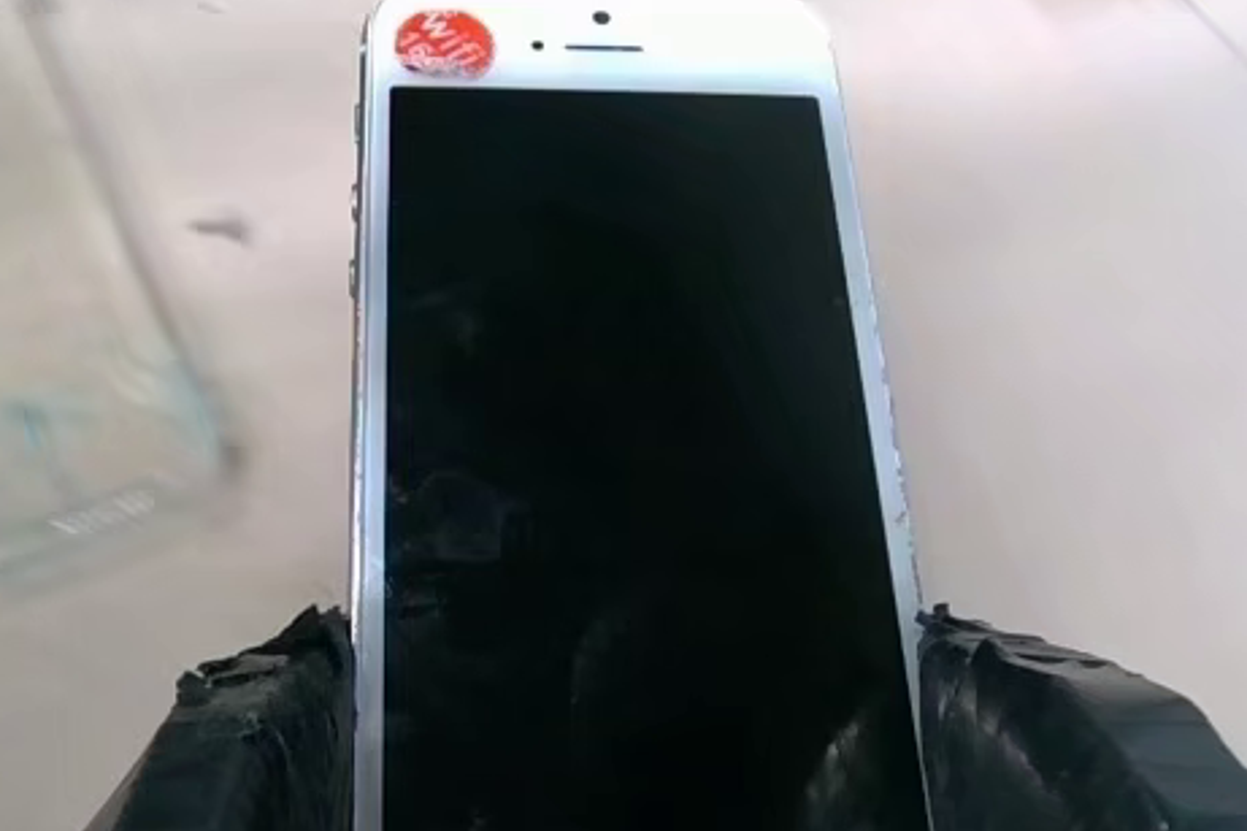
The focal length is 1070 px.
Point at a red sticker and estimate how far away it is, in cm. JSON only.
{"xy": [450, 39], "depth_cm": 12.4}
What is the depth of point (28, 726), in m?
0.126
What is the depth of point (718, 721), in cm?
10.0
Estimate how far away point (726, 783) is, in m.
0.098
